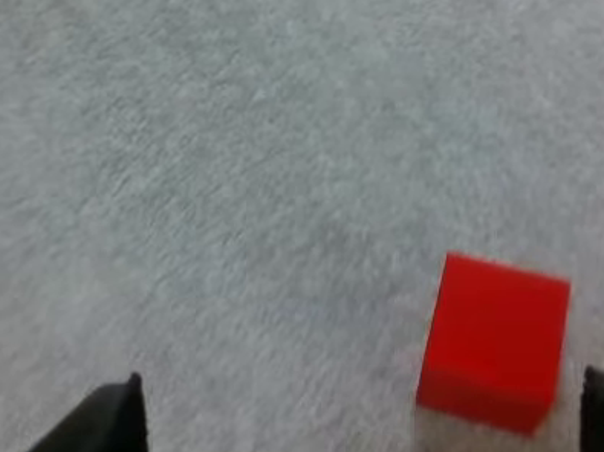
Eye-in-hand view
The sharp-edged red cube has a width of 3.9 centimetres.
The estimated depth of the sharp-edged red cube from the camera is 28.0 centimetres.
